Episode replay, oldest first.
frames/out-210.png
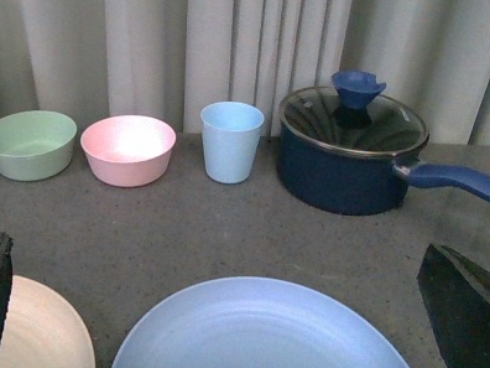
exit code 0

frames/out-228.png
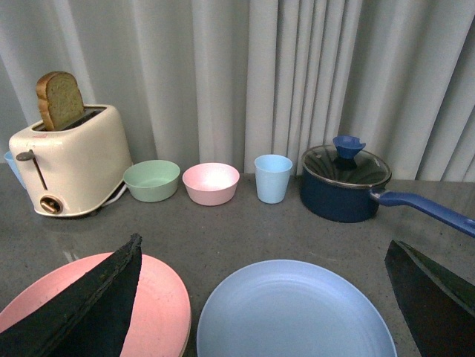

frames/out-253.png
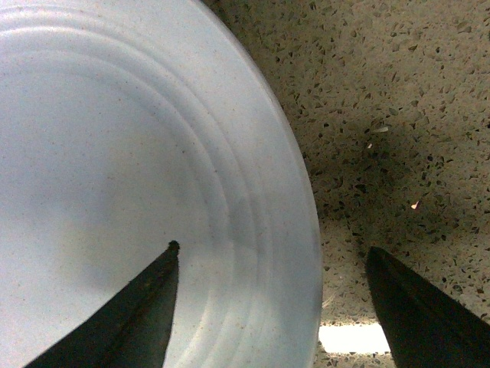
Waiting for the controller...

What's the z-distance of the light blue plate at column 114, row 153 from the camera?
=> 4.7in
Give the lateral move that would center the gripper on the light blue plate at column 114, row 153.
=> Left: 2.3in
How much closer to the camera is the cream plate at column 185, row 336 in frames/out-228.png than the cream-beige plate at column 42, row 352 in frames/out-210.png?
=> 2.2in
